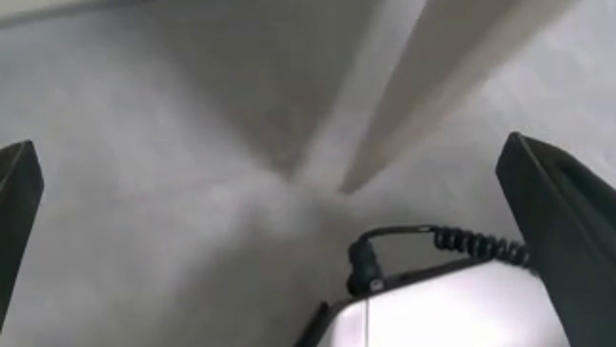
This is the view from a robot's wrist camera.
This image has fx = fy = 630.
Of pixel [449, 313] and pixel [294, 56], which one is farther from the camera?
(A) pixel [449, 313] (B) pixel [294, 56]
(B)
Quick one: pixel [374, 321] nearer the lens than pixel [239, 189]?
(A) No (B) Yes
(B)
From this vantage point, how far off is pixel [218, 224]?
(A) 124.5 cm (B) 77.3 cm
(B)
